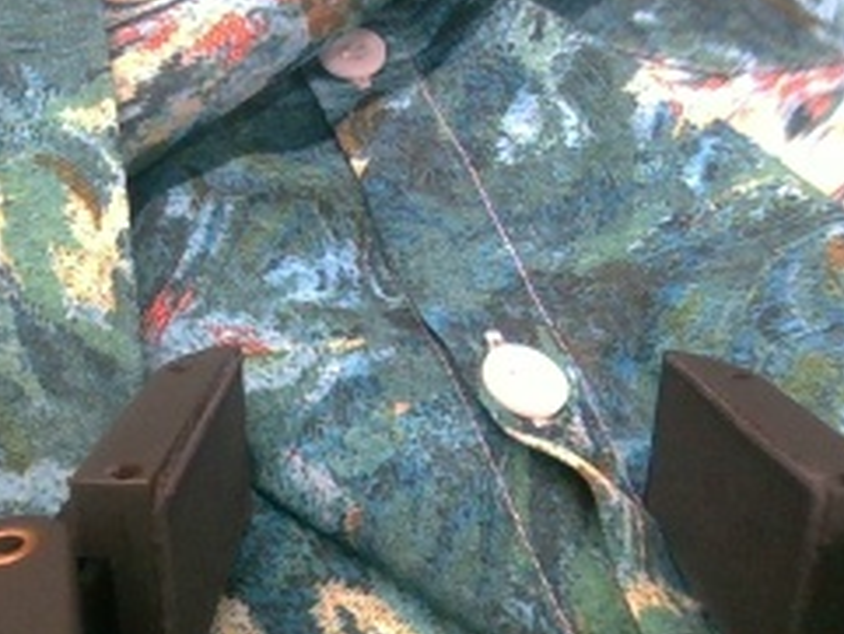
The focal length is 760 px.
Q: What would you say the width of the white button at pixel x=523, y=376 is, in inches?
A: That'd be about 0.5 inches.
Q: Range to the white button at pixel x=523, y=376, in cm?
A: Maybe 10.1 centimeters.
